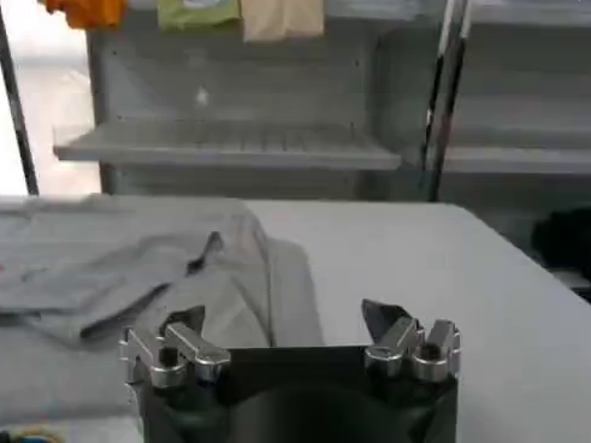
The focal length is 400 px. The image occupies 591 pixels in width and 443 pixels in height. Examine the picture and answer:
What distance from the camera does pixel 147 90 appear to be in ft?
4.285

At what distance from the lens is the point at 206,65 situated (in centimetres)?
128.9

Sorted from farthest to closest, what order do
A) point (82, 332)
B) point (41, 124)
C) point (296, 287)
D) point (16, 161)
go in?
point (16, 161) → point (41, 124) → point (296, 287) → point (82, 332)

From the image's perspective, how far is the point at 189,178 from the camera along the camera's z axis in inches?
54.36

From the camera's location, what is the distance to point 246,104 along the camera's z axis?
134.1 centimetres

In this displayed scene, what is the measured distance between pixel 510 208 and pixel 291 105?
0.915m

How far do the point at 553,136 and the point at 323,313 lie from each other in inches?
57.93

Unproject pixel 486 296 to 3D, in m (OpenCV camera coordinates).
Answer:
(0.161, 0.064, 0.342)

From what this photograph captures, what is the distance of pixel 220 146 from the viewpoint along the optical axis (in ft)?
3.490

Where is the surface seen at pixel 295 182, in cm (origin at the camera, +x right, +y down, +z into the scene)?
(-0.3, -13.6, 140.6)

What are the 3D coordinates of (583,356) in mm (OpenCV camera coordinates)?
(196, 93, 278)

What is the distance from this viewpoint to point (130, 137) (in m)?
1.112

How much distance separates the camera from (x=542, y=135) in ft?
4.703

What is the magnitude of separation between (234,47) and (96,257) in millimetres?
1091

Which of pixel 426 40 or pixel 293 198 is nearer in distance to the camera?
pixel 426 40

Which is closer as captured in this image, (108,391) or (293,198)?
(108,391)

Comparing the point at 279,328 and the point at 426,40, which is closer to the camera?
the point at 279,328

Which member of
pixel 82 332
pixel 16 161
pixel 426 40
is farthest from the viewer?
pixel 16 161

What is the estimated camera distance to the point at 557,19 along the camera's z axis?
998 millimetres

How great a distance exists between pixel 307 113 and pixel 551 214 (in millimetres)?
907

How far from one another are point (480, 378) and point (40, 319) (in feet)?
0.984

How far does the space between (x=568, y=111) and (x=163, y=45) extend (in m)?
1.394

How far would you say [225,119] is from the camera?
136.1cm
